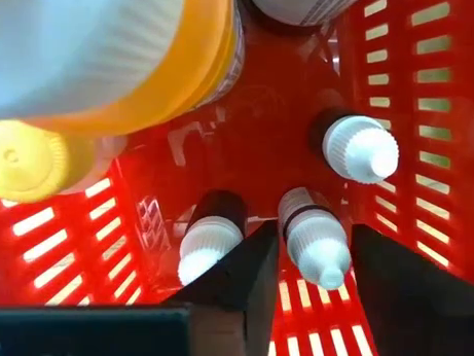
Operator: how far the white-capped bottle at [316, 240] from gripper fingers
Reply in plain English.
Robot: The white-capped bottle at [316, 240] is 0.023 m away.
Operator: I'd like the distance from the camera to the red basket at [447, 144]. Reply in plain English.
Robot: About 0.082 m.
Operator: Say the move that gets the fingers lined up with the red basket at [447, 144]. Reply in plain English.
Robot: Adjust 0.030 m to the right and 0.035 m up.
